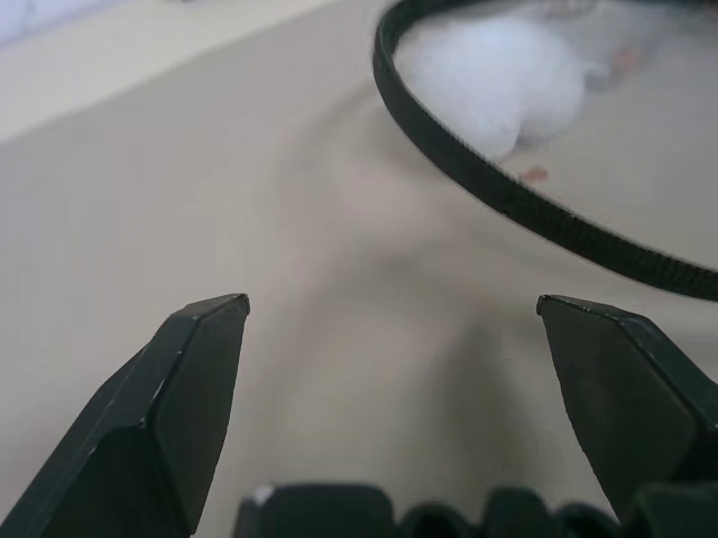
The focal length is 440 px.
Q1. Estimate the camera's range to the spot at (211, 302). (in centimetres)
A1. 9

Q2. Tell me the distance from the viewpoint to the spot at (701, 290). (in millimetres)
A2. 103

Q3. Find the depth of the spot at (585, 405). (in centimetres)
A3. 8

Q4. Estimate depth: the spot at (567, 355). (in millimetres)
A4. 91

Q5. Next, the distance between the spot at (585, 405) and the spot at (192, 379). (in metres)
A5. 0.07

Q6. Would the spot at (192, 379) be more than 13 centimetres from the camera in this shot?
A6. no

